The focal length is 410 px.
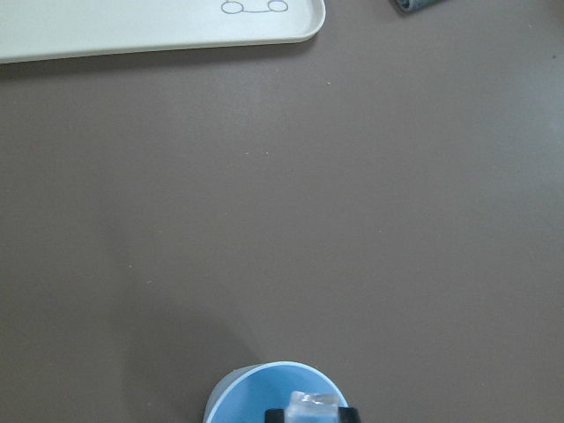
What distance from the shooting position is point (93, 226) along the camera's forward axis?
10.70 inches

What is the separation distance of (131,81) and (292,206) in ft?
0.496

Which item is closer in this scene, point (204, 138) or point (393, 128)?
point (204, 138)

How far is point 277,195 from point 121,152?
0.116 metres

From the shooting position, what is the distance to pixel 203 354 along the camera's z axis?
271 mm

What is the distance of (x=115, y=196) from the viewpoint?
0.920 ft

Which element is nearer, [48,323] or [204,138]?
[48,323]

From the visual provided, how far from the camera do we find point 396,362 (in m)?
0.306

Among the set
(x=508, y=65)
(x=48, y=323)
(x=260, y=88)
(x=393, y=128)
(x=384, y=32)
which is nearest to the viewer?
(x=48, y=323)

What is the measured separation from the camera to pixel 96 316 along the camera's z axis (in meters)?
0.259

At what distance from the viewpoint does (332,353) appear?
29.4 centimetres

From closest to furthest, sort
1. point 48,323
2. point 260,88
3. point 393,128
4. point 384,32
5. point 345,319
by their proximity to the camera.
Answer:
point 48,323 < point 345,319 < point 260,88 < point 393,128 < point 384,32

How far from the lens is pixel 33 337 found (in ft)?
0.811

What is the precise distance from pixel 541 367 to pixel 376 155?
0.731 feet

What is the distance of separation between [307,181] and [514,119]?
230 millimetres

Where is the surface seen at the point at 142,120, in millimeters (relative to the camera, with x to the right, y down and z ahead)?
(-102, -68, 298)

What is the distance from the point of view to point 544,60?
1.420 feet

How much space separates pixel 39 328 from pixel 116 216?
0.270ft

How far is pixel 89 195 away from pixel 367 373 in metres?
0.232

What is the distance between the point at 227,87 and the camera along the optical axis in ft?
1.062

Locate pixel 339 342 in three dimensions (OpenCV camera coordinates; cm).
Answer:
(4.2, 9.3, 29.8)

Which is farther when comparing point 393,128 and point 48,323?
point 393,128

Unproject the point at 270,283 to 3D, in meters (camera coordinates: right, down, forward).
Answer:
(-0.008, 0.050, 0.295)
